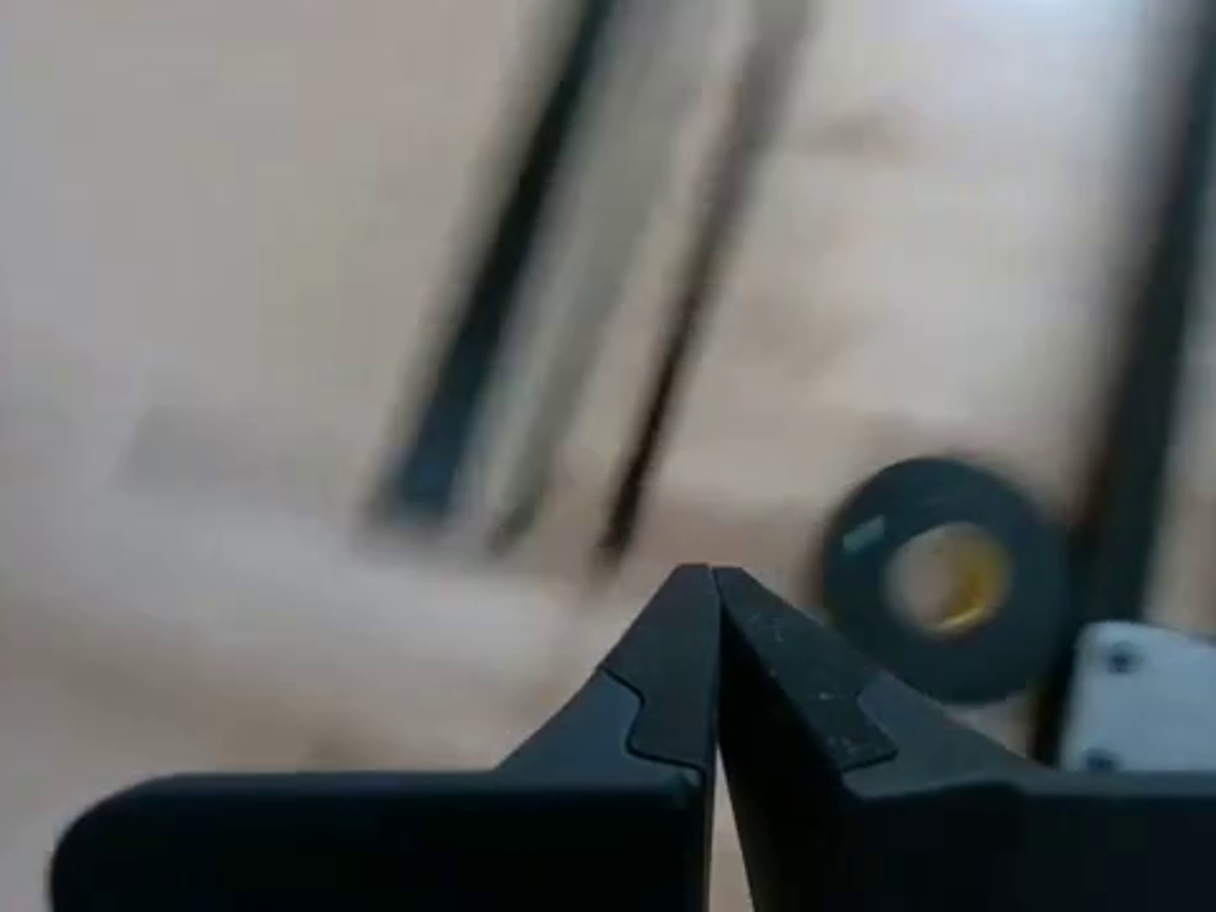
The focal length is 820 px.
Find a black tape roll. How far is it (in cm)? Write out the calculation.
Pixel: (971, 659)
Endpoints: (846, 505), (1060, 654)
Apparent size = √((1060 − 846)² + (654 − 505)²) = 261 px
Physical size ≈ 7.8 cm
Depth = focal length × physical size ÷ apparent size = 820 × 7.8 ÷ 261 = 24.5 cm
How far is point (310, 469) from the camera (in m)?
0.292
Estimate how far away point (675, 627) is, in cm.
8.5
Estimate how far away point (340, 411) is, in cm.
29.4
